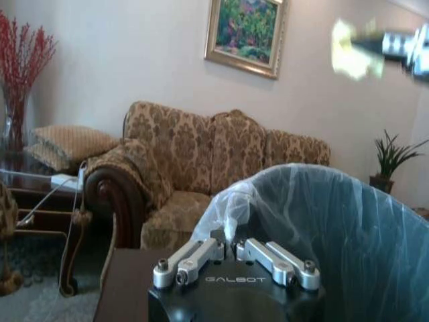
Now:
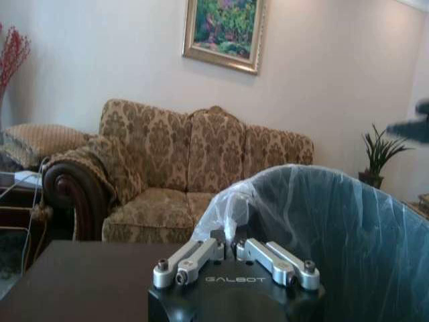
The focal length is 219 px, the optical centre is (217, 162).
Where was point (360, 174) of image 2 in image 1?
[371, 177]
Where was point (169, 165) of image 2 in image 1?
[194, 168]
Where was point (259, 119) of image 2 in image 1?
[277, 123]
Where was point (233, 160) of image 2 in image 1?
[255, 164]
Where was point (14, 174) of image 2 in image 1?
[50, 178]
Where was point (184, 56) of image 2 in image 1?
[206, 59]
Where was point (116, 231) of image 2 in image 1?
[156, 237]
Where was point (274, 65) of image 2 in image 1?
[292, 70]
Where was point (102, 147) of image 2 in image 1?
[138, 151]
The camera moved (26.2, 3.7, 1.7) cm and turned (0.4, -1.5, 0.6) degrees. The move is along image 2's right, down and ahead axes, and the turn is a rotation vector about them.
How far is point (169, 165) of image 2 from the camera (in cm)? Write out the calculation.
In image 1: (194, 168)
Lens distortion: small
Corrected for the turn = (194, 168) rotated by (-0.4, 1.5, -0.6) degrees = (200, 170)
Parallax in x = 200 - 169 = 31 px
Pixels from centre = 200 - 217 = -17 px
Depth = (focal length * move right - pixels from centre * move ahead) / parallax = (219 * 26.2 - (-17) * 1.7) / 31 = (5737.8 - (-28.9)) / 31 = 5766.7 / 31 = 186.0 cm
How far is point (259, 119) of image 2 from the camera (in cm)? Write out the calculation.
In image 1: (277, 123)
Lens distortion: small, but non-square pixels can throw off triangulation
Estimated depth: about 239.9 cm
